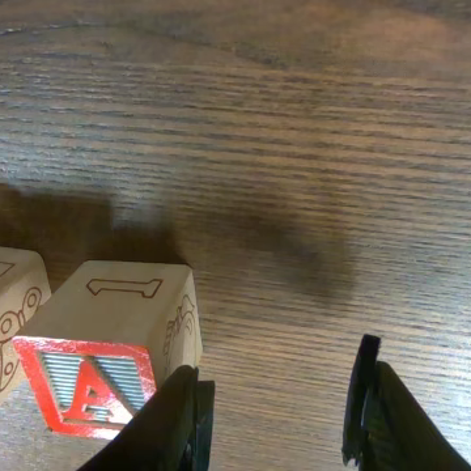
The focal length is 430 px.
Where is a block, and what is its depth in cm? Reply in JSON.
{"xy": [111, 335], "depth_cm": 8.7}
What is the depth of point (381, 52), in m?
0.079
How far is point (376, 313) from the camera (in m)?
0.106
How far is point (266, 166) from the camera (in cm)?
9.3
